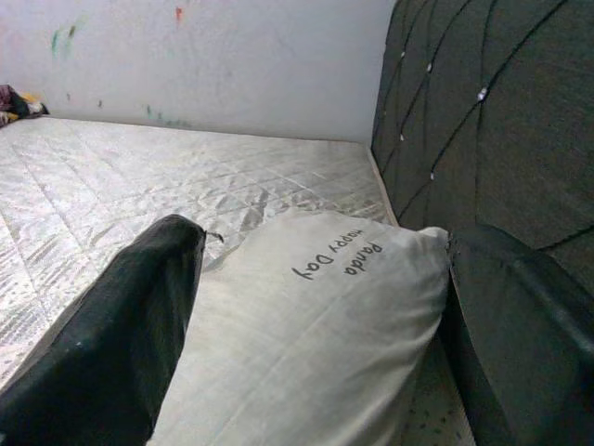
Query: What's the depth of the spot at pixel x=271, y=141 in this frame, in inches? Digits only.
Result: 52.6
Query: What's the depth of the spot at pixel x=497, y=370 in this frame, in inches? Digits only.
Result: 3.2
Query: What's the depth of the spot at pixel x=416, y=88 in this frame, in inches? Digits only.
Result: 32.3
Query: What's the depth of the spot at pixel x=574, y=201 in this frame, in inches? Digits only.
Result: 12.8
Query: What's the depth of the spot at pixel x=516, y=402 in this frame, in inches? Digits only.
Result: 2.9
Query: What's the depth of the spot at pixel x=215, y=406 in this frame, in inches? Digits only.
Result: 12.3
